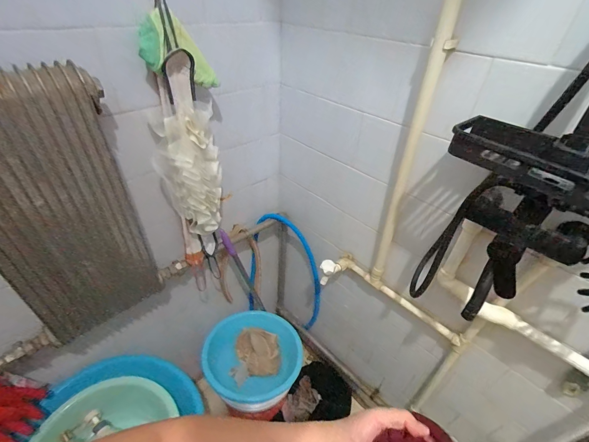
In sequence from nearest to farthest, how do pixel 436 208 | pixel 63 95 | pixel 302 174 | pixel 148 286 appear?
1. pixel 63 95
2. pixel 436 208
3. pixel 148 286
4. pixel 302 174

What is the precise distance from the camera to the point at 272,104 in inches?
34.03

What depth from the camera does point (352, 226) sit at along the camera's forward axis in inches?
47.06

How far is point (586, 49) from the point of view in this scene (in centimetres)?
39.8

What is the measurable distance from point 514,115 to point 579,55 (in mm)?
100

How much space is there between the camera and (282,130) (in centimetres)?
92.8

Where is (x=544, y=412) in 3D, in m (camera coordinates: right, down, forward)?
(0.577, 0.441, 0.674)

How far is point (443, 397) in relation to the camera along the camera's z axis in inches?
34.51

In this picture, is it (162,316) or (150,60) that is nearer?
(150,60)

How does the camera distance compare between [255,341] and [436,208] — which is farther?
[255,341]

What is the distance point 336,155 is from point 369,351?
0.739 metres

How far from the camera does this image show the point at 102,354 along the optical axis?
2.776ft

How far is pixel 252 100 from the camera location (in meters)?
0.813

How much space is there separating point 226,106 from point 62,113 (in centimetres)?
37.6

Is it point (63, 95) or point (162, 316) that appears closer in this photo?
point (63, 95)

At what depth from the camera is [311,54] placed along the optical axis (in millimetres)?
820

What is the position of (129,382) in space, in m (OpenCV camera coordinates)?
(-0.500, 0.488, 0.887)

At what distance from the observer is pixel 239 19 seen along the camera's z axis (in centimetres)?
68.5

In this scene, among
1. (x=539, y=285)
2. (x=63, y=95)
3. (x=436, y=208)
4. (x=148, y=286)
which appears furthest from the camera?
(x=148, y=286)

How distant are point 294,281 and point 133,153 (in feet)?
2.779

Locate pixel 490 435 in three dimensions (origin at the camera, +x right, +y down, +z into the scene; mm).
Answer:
(541, 591, 806)

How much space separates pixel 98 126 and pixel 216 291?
659mm

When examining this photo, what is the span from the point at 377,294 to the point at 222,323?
56.9 centimetres
